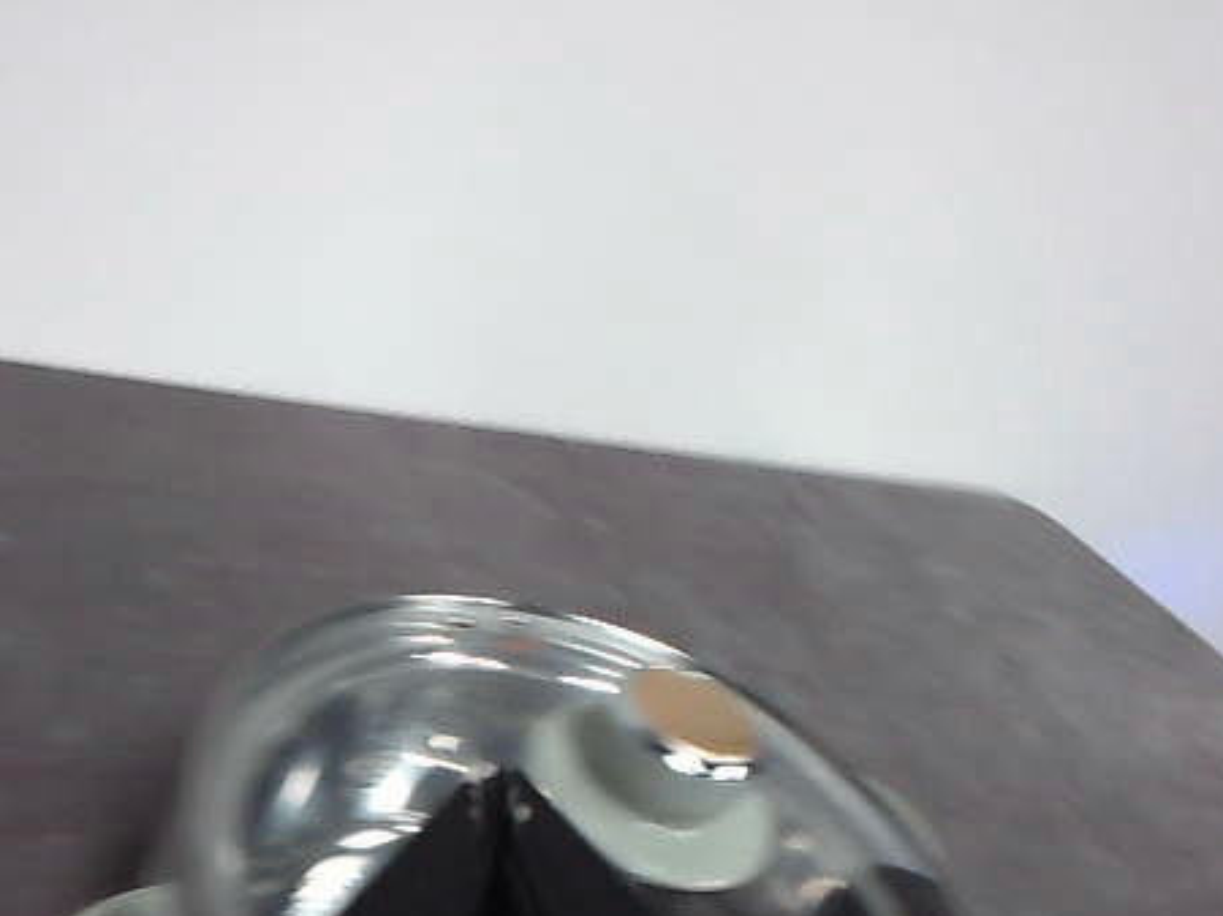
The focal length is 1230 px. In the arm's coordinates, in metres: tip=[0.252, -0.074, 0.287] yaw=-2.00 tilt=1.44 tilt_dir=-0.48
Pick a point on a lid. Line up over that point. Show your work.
Lid: pixel (343, 756)
Spot straight below the gripper: below the picture
Error right in the picture: about 0.004 m
Error up in the picture: about 0.212 m
Picture right, in the arm's axes = (cos(yaw), sin(yaw)) = (cos(-2.00), sin(-2.00)) = (-0.416, -0.909)
Picture up, in the arm's axes = (-sin(yaw), cos(yaw)) = (0.909, -0.416)
Move = error right * picture right + error up * picture up = 0.004 * (-0.416, -0.909) + 0.212 * (0.909, -0.416) = (0.191, -0.092) m
Goal = tip + move = (0.252, -0.074) + (0.191, -0.092) = (0.443, -0.166) m
Length of the move = sqrt(0.191^2 + (-0.092)^2) = 0.212 m
Already lined up (within 0.02 m)? 0.212 >= 0.02, so no
